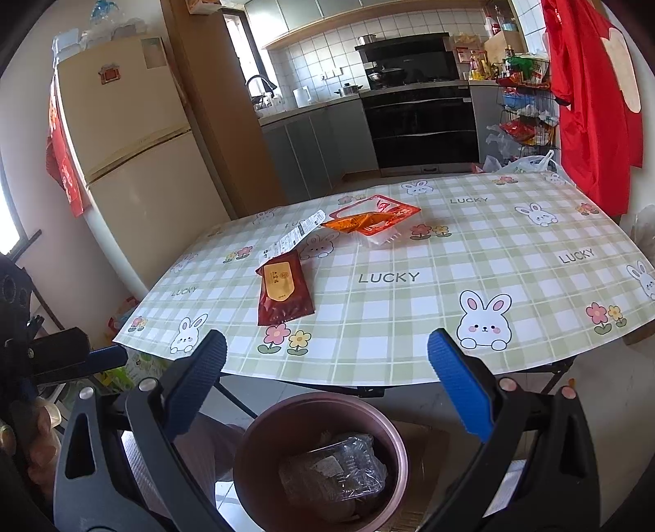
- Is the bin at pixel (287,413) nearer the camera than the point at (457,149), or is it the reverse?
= bin at pixel (287,413)
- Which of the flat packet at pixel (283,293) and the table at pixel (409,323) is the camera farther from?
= flat packet
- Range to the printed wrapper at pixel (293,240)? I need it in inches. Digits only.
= 20
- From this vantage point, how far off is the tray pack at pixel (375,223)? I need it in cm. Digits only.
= 43
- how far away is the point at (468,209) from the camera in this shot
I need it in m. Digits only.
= 0.47
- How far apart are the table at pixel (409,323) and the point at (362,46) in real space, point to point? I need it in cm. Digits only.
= 256
